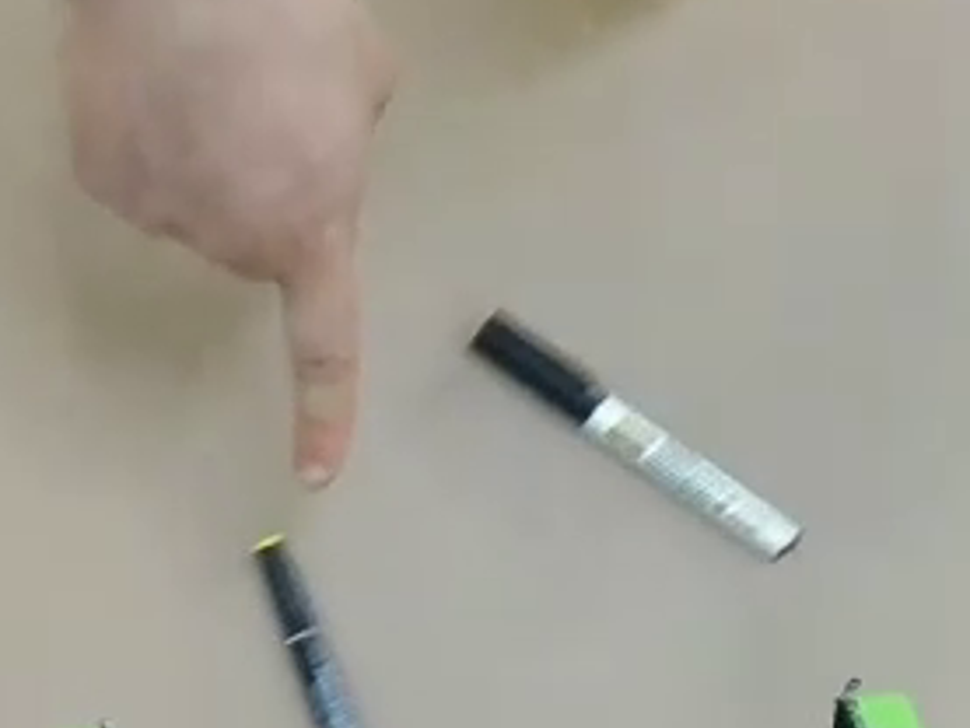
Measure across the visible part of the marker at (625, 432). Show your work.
Actual size ≈ 13.7 cm
Edge pixels: (480, 327), (786, 549)
Size in the image = √((786 − 480)² + (549 − 327)²) = 378 px
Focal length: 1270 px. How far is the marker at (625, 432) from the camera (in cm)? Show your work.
Distance = focal length × actual size ÷ size in the image = 1270 × 13.7 ÷ 378 = 46.0 cm
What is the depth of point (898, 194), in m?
0.509
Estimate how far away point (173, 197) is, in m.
0.325
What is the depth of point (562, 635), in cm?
42.8
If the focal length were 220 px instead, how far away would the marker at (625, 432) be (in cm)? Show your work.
Distance = focal length × actual size ÷ size in the image = 220 × 13.7 ÷ 378 = 8.0 cm
